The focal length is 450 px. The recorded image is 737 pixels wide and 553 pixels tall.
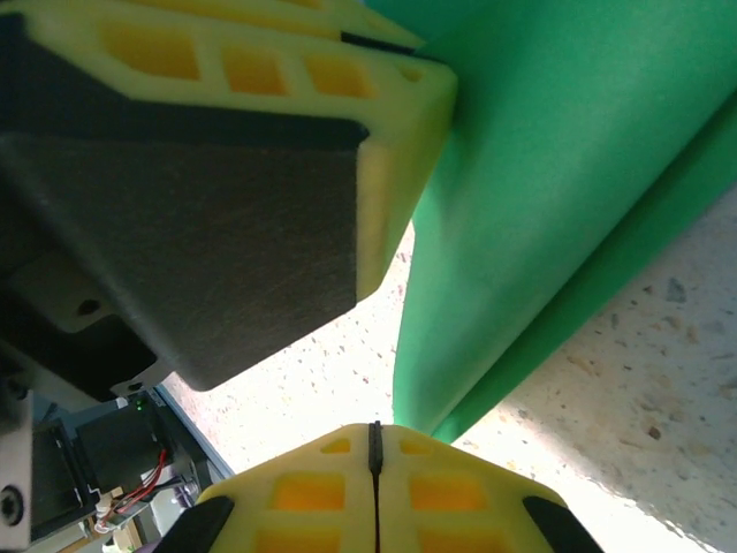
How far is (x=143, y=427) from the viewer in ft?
1.277

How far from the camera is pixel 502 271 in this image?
81 mm

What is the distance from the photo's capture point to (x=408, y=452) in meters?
0.078

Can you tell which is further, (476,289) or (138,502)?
(138,502)

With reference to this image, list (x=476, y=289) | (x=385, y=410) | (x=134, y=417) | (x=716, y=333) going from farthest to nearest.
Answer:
(x=134, y=417), (x=385, y=410), (x=476, y=289), (x=716, y=333)

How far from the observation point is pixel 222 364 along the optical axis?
0.247ft

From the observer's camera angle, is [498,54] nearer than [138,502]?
Yes

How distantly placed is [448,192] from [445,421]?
5.6 cm

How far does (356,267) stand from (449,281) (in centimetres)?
2.8

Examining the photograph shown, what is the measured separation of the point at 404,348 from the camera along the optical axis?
0.359 feet

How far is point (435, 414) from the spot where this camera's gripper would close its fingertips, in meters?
0.021

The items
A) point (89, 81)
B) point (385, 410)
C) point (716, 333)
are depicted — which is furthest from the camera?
point (385, 410)

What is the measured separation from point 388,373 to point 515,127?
79mm

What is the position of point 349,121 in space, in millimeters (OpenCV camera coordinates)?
(-2, -19, 53)

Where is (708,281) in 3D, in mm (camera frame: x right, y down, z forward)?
(48, 0, 63)

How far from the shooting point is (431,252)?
93 mm

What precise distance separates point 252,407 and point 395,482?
17.7 centimetres

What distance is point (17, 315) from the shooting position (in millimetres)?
63

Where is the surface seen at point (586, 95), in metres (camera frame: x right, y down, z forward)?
(0.030, -0.026, 0.063)

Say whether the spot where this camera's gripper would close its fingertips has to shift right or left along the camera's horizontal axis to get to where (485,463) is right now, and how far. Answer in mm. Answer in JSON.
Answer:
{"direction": "right", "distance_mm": 17}

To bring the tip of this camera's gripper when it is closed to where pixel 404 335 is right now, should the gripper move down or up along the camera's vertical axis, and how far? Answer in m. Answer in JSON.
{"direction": "up", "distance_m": 0.021}

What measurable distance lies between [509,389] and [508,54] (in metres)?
0.063

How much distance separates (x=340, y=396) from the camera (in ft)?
0.508

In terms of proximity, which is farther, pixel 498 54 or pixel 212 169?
pixel 498 54

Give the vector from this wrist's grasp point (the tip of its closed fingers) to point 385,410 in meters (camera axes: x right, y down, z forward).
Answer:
(0.003, 0.005, 0.043)

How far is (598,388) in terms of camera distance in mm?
81
